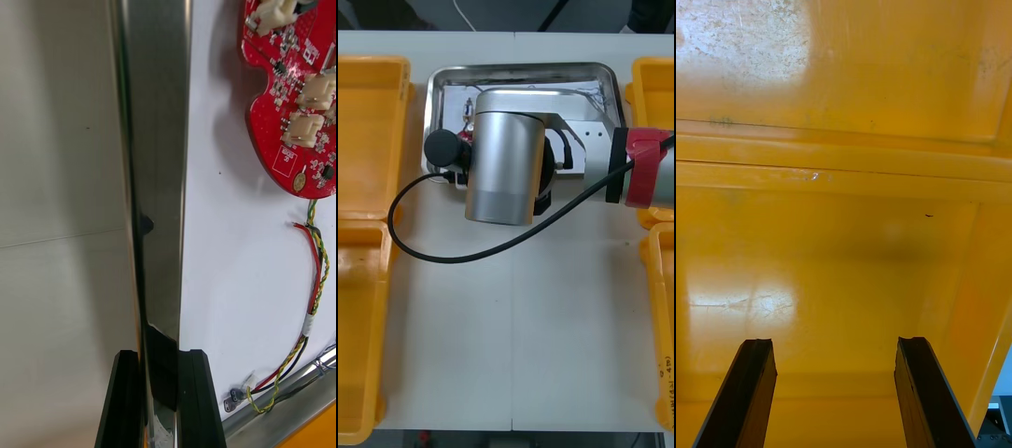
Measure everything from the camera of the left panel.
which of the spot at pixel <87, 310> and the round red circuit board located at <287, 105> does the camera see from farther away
The farther one is the spot at pixel <87, 310>.

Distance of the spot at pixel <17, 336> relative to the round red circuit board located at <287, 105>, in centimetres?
Around 16.6 cm, point to point.

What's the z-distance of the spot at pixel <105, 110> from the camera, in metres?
That's 0.097 m.

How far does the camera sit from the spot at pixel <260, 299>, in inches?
Estimated at 7.7 in.

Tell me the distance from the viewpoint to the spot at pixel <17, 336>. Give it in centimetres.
13.4 cm, roughly.

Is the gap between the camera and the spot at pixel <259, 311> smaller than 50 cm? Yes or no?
yes

